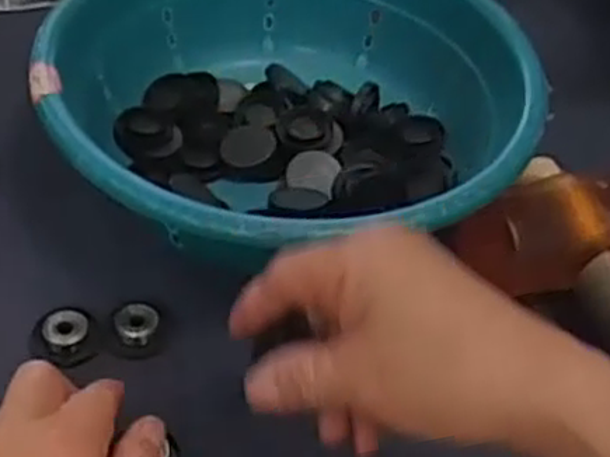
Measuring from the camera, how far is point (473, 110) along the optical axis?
55.8cm

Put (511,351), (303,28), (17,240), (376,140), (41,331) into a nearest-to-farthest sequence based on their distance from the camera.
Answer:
(511,351), (41,331), (17,240), (376,140), (303,28)

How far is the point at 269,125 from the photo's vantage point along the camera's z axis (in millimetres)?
565

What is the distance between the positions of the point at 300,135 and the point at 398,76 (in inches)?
3.60

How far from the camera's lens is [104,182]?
433mm

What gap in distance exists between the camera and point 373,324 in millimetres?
321

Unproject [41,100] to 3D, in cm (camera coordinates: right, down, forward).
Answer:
(-13.0, -6.3, 46.3)

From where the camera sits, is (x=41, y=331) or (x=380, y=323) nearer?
(x=380, y=323)

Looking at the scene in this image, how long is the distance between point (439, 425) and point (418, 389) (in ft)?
0.042

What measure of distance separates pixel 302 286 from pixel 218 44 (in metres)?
0.309

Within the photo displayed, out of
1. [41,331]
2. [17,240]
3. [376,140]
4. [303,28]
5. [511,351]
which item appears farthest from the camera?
[303,28]

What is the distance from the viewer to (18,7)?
66.2 cm

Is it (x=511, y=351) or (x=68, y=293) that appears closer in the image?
(x=511, y=351)

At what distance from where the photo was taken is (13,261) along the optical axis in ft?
1.636

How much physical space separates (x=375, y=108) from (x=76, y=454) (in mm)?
304

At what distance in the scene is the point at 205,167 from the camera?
551mm

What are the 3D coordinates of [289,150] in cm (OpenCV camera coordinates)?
(-0.9, -4.5, 55.1)

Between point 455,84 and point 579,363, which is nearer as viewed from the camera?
point 579,363

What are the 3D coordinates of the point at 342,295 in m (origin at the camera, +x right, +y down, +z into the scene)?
(0.013, 0.023, 0.326)

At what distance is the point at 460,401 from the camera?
305mm

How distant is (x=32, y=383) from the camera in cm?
38.3

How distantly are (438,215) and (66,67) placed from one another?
0.701 feet

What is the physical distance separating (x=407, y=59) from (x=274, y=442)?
0.284m
